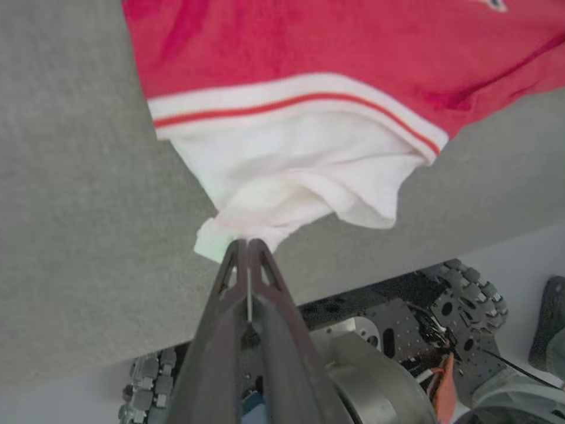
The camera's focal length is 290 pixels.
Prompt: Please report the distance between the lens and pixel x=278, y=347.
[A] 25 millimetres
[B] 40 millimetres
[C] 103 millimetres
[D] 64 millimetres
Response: D

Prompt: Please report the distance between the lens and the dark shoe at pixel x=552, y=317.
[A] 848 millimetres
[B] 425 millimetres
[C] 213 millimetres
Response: A

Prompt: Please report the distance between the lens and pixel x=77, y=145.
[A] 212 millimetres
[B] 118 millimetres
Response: B

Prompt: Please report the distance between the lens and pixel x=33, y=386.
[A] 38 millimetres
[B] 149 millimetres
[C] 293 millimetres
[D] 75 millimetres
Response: B

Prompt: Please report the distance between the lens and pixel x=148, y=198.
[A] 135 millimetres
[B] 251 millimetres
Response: A

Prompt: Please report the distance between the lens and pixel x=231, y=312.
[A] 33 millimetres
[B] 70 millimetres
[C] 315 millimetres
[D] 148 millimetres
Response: B

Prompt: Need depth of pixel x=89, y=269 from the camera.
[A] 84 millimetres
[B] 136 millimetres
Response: B

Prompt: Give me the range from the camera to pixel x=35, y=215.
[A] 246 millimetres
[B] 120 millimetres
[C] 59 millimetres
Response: B

